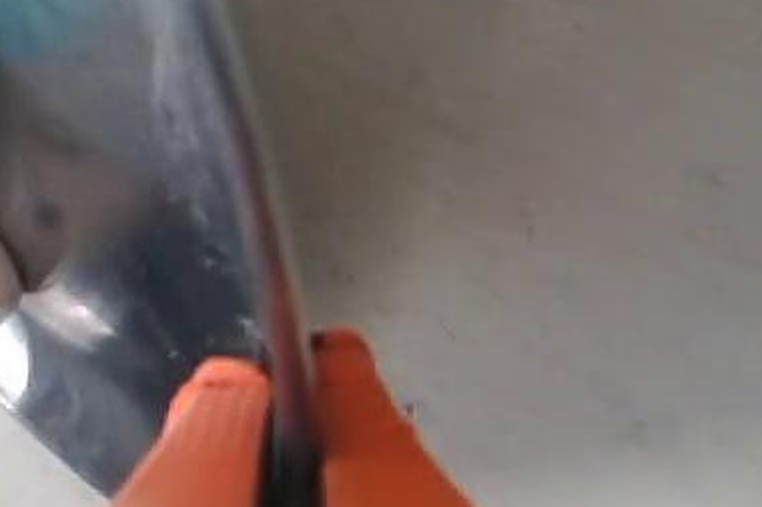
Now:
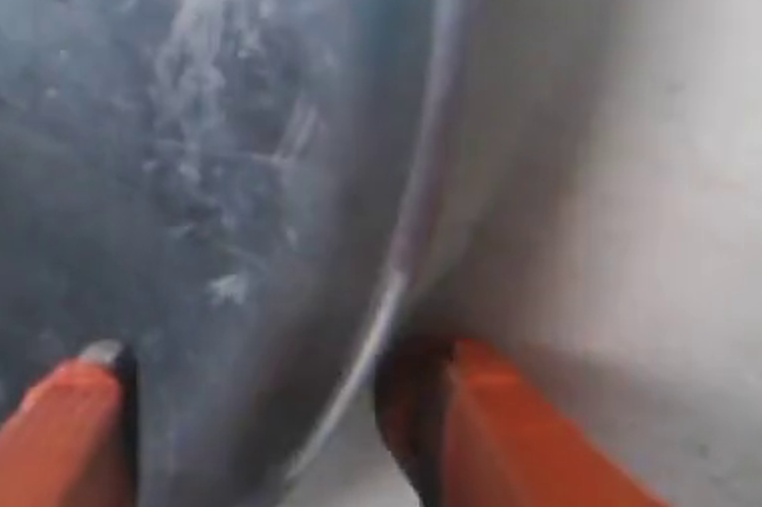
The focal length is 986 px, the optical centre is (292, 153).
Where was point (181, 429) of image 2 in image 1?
hidden
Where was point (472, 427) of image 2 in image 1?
on the gripper
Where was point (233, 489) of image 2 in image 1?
hidden
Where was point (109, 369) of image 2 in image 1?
on the gripper
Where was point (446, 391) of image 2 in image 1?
on the gripper
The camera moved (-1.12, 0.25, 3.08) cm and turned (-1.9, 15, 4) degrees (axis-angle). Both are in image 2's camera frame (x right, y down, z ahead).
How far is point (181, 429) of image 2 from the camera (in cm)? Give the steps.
Same point in image 1: hidden, so can't triangulate
Depth ~ 13.9 cm
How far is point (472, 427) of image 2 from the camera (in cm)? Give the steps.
Same point in image 1: it moves with the camera, so can't triangulate
Depth ~ 9.8 cm
